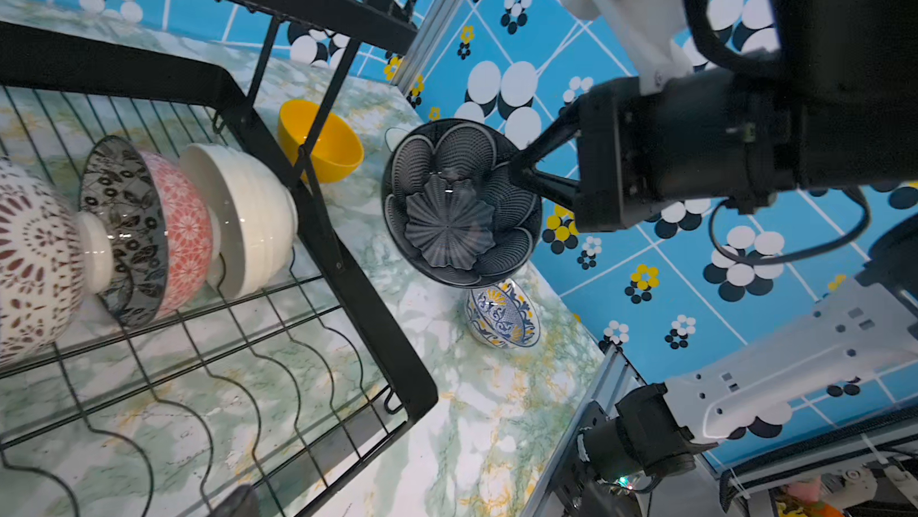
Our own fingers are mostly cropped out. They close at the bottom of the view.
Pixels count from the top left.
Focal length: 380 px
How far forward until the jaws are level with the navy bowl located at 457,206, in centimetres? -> 23.4
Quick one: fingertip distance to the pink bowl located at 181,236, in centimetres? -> 21.5
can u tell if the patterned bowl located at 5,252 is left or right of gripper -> left
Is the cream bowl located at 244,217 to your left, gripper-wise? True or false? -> true
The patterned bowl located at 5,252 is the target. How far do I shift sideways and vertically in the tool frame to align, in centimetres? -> left: 18.7; up: 2.4
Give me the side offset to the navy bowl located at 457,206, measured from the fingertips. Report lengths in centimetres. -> right: 3.6
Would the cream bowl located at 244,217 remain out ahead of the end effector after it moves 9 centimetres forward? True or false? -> true
